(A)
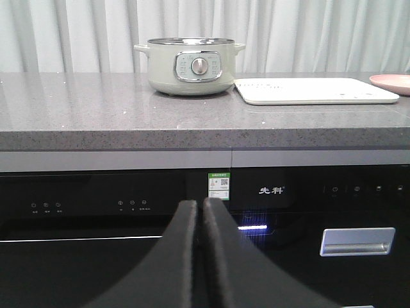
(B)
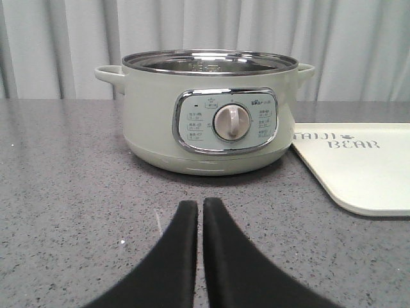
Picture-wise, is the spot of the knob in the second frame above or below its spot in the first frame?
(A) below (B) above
(A)

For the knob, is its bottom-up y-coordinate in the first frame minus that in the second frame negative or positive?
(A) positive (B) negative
(A)

